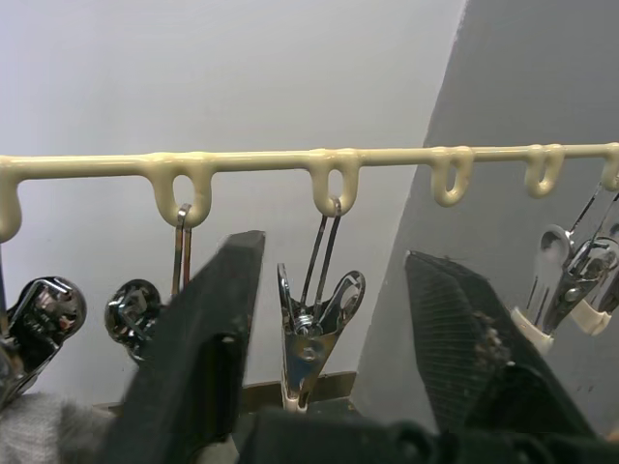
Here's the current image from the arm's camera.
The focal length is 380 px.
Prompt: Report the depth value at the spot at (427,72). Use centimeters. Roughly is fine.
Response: I'd say 81 centimeters.

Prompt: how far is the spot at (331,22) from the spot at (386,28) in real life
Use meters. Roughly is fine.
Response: It comes to 0.12 meters.

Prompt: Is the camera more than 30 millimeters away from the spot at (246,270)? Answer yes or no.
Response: yes

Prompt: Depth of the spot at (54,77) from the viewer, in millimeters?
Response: I'd say 584 millimeters.

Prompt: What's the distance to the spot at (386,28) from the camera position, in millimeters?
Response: Looks like 741 millimeters.

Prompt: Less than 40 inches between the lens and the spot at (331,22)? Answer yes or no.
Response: yes

